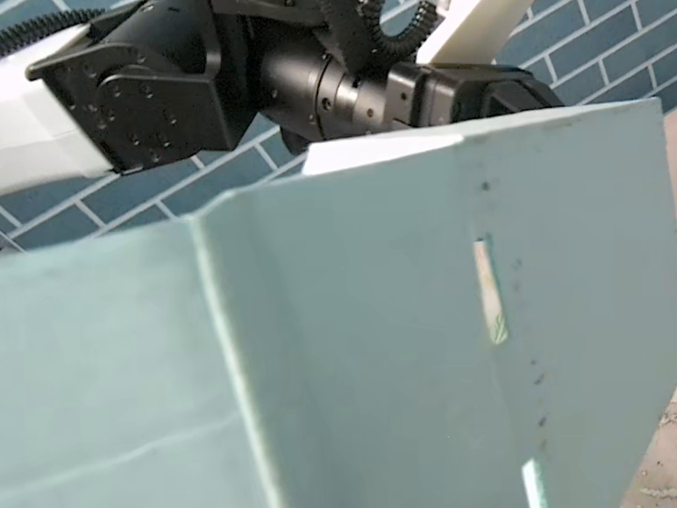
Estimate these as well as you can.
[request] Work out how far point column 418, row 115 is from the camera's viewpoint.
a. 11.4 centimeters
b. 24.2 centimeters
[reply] b
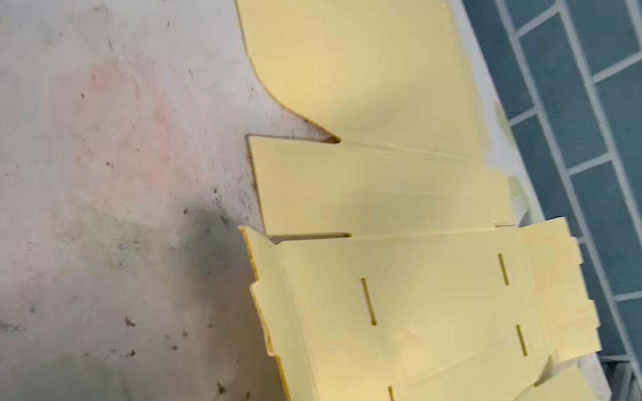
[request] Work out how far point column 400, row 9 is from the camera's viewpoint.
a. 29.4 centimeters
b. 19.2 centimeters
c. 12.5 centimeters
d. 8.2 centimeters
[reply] a
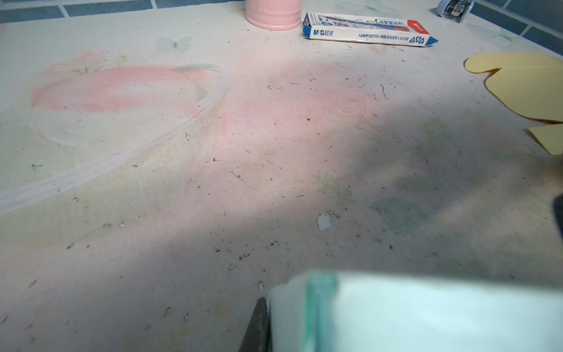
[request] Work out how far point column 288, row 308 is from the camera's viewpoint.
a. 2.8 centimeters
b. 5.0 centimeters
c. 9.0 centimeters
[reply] c
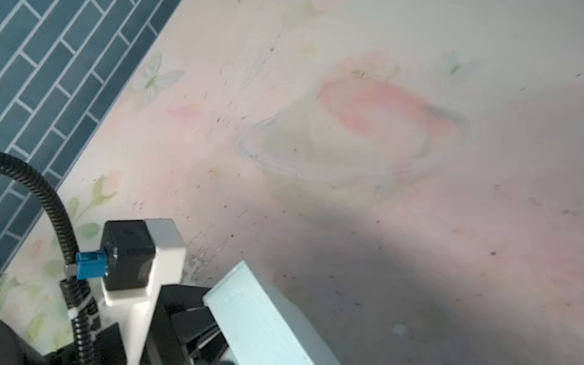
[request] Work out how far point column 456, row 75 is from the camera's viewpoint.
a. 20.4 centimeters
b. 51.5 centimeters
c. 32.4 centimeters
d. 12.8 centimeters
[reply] b
